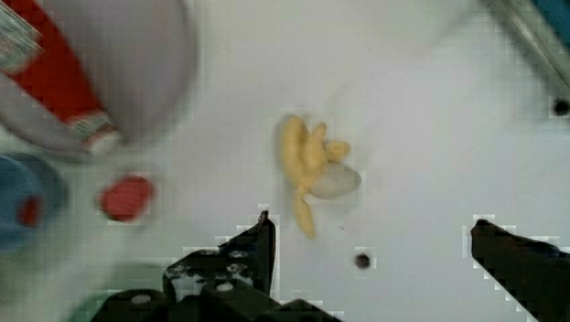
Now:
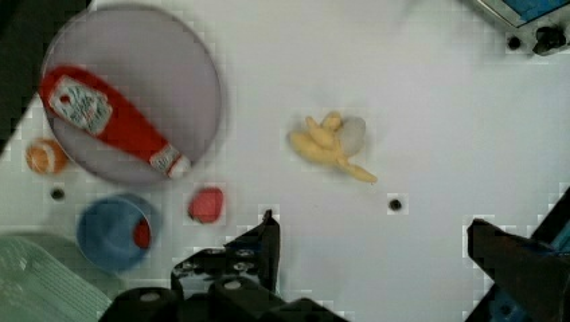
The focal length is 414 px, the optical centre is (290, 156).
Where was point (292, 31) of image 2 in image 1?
out of view
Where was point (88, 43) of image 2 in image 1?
out of view
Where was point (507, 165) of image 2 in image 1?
out of view
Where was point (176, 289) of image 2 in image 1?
on the gripper
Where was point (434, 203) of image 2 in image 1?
hidden
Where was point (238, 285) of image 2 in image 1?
on the gripper
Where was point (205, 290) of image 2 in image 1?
on the gripper
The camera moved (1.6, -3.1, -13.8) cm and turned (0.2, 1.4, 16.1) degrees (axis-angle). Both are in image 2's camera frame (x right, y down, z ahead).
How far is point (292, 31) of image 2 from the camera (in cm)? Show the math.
In image 1: out of view, so can't triangulate
Depth by eye ≈ 60.3 cm
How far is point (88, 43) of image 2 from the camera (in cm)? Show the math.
In image 1: out of view, so can't triangulate
Depth by eye ≈ 55.6 cm
